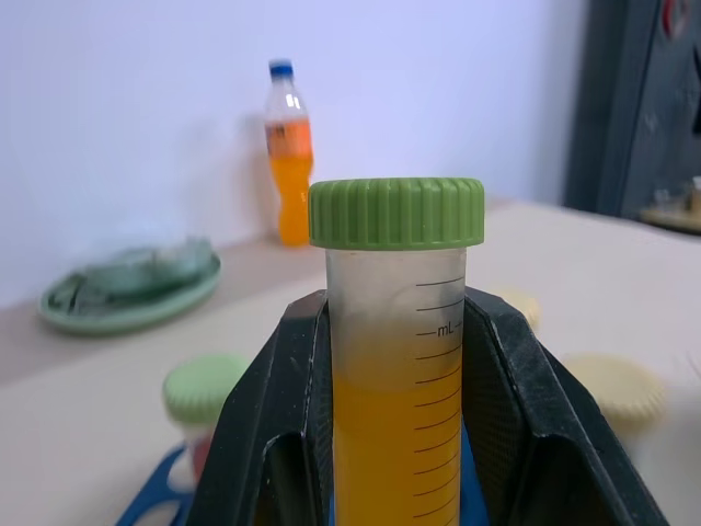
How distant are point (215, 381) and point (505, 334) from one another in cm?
13.7

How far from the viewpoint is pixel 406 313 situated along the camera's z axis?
7.8 cm

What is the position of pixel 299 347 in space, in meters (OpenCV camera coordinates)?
(-0.008, 0.014, 0.072)

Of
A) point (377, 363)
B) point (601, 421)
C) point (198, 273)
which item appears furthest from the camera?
point (198, 273)

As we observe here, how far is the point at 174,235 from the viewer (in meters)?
0.617

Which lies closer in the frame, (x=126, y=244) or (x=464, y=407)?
(x=464, y=407)

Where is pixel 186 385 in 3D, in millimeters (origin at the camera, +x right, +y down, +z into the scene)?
(-66, 49, 173)

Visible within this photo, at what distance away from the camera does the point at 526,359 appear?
0.067m

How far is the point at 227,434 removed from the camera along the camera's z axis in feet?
0.191

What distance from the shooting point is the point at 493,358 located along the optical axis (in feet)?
0.227

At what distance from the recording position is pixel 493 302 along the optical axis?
83 millimetres

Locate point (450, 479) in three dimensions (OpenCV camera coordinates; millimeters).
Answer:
(21, 46, 92)

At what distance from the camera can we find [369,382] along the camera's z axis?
0.272 ft

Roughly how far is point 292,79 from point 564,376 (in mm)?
604

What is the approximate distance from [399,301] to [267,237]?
24.52 inches

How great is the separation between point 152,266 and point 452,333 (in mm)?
445

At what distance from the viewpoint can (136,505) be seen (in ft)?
0.678

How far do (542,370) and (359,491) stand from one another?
0.161 ft

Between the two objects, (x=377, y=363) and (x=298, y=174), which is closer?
(x=377, y=363)

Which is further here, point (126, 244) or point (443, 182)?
point (126, 244)

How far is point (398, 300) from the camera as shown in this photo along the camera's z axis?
77 mm

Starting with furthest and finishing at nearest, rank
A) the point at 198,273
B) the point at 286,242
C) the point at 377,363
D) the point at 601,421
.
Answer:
1. the point at 286,242
2. the point at 198,273
3. the point at 377,363
4. the point at 601,421

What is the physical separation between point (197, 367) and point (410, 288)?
135 mm
